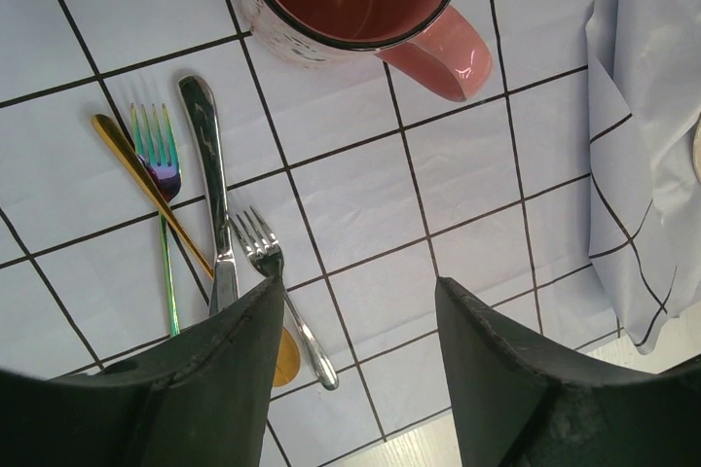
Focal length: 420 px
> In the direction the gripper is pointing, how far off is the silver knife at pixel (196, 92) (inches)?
5.5 inches
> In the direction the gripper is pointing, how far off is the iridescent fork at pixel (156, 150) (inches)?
4.6 inches
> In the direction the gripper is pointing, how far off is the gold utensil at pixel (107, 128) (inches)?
4.6 inches
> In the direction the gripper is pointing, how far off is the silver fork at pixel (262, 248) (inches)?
3.7 inches
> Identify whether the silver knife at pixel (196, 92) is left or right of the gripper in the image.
left
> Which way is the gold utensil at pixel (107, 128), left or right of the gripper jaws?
left
